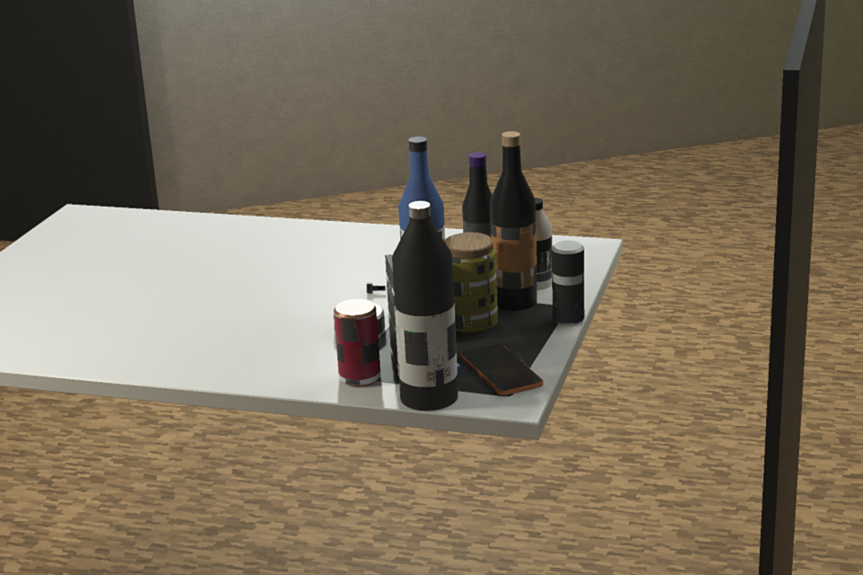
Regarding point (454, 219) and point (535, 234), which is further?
point (454, 219)

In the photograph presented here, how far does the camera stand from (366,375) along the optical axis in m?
2.353

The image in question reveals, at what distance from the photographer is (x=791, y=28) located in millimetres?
5632

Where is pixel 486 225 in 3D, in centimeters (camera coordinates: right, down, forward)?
(9.6, -10.9, 266.3)

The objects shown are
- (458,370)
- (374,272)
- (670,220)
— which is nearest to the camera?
(458,370)

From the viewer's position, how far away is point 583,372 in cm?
404.4

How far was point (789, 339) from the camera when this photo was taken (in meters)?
2.193

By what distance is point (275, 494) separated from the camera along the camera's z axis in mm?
3543

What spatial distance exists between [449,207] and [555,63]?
674 mm

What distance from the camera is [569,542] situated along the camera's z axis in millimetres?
3306

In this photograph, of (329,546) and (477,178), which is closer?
(477,178)

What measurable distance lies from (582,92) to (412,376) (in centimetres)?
339.1

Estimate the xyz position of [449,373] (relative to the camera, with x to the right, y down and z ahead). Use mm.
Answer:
(27, 127, 2271)

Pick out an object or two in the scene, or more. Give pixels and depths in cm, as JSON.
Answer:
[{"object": "bottle", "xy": [424, 314], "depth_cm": 221.6}]

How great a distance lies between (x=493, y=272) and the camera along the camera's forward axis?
2.494m

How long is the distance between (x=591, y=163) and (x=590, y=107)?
0.677 feet

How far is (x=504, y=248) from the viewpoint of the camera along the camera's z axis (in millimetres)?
2553

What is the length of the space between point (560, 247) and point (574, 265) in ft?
0.124
